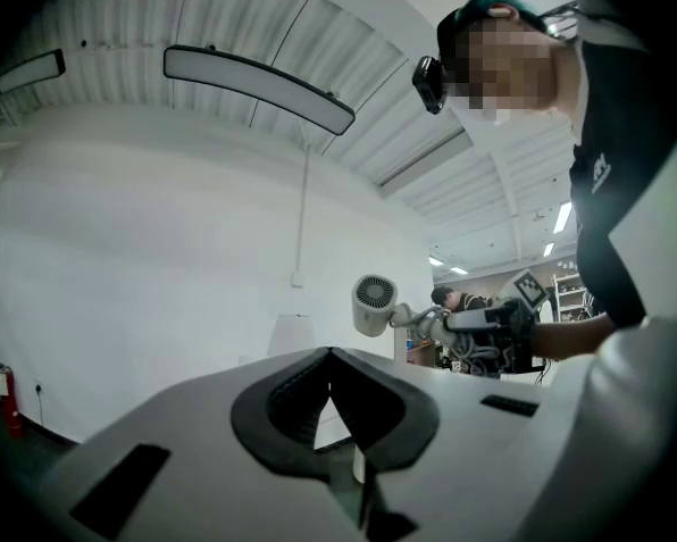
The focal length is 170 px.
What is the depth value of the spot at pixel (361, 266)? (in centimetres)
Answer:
148.7 centimetres
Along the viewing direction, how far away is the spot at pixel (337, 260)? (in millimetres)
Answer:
1344 millimetres
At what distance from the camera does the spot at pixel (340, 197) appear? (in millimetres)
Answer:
1509 millimetres
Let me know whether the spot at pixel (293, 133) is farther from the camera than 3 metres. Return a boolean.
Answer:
False
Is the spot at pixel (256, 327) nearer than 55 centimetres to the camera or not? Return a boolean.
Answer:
False
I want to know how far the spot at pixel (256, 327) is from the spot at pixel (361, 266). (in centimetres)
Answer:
96.8 centimetres
